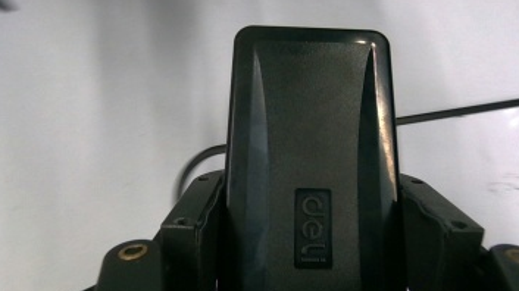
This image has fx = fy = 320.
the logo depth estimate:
3 inches.
